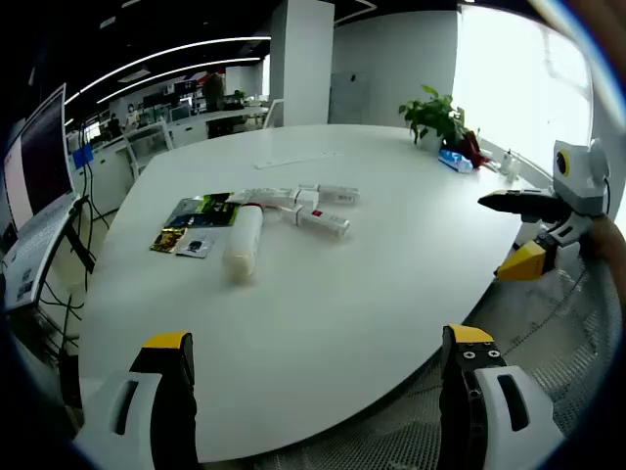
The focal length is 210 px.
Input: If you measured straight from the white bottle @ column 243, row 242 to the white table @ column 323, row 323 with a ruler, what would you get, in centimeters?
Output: ~14.2 cm
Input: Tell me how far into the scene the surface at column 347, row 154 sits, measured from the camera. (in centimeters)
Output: ~68.0 cm
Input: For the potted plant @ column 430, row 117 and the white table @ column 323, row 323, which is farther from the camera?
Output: The potted plant
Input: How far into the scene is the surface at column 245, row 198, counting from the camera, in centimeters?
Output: ~39.3 cm
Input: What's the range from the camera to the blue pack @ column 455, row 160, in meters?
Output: ~0.693 m
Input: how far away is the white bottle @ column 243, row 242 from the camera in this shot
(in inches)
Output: ~10.1 in
